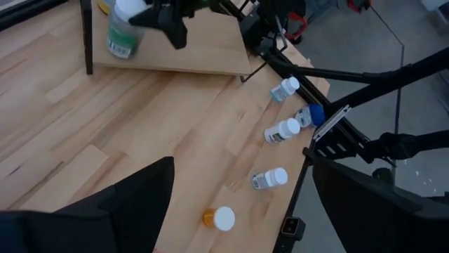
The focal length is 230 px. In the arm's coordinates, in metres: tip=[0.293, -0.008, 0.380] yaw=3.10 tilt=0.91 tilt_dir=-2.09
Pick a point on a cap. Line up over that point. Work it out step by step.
Cap: at (223, 215)
Going straight down, the gripper lands at: (124, 215)
Gap right in the picture ≈ 0.172 m
Gap up in the picture ≈ 0.002 m
Picture right, in the arm's axes = (cos(yaw), sin(yaw)) = (cos(3.10), sin(3.10)) = (-0.999, 0.042)
Picture up, in the arm's axes = (-sin(yaw), cos(yaw)) = (-0.042, -0.999)
Move = gap right × picture right + gap up × picture up = 0.172 × (-0.999, 0.042) + 0.002 × (-0.042, -0.999) = (-0.172, 0.005) m
New position = tip + move = (0.293, -0.008) + (-0.172, 0.005) = (0.121, -0.003) m
Length of the move = √((-0.172)² + 0.005²) = 0.172 m
Already lined up (within 0.02 m)? 0.172 ≥ 0.02, so no
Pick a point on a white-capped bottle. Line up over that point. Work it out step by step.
White-capped bottle: at (271, 178)
Going straight down, the gripper lands at: (124, 215)
Gap right in the picture ≈ 0.296 m
Gap up in the picture ≈ 0.085 m
Picture right, in the arm's axes = (cos(yaw), sin(yaw)) = (cos(3.10), sin(3.10)) = (-0.999, 0.042)
Picture up, in the arm's axes = (-sin(yaw), cos(yaw)) = (-0.042, -0.999)
Move = gap right × picture right + gap up × picture up = 0.296 × (-0.999, 0.042) + 0.085 × (-0.042, -0.999) = (-0.299, -0.072) m
New position = tip + move = (0.293, -0.008) + (-0.299, -0.072) = (-0.006, -0.080) m
Length of the move = √((-0.299)² + (-0.072)²) = 0.308 m
Already lined up (within 0.02 m)? 0.308 ≥ 0.02, so no
